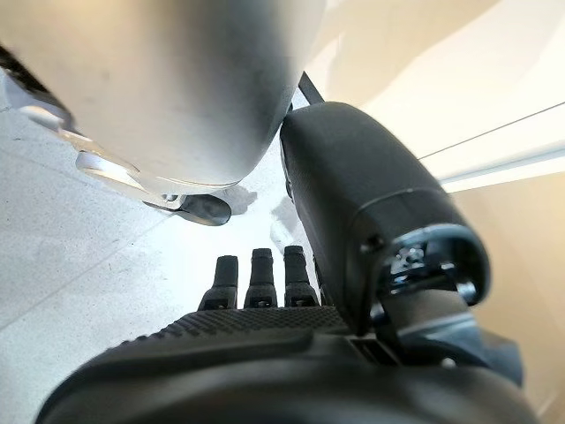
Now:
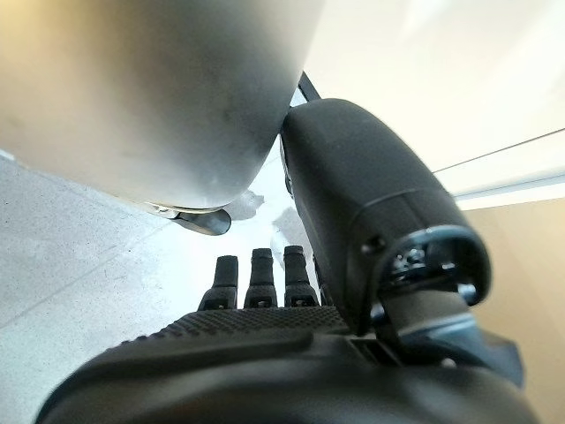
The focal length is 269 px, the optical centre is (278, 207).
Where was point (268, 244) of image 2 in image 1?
[268, 235]
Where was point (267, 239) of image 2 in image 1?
[267, 229]
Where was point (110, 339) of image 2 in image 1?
[118, 330]
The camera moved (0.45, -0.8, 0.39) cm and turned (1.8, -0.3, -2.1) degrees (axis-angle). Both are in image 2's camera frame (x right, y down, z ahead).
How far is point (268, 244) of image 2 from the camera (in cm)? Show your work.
In image 1: (268, 235)
Lens distortion: small
With the camera's turn undone = (268, 235) rotated by (-1.8, 0.3, 2.1) degrees = (268, 243)
Disparity in y = 243 - 244 = -1 px, too small to triangulate
Depth: about 72.2 cm
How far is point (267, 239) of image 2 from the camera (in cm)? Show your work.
In image 1: (267, 229)
Lens distortion: small
With the camera's turn undone = (267, 229) rotated by (-1.8, 0.3, 2.1) degrees = (267, 237)
Disparity in y = 237 - 239 = -2 px, too small to triangulate
Depth: about 72.1 cm
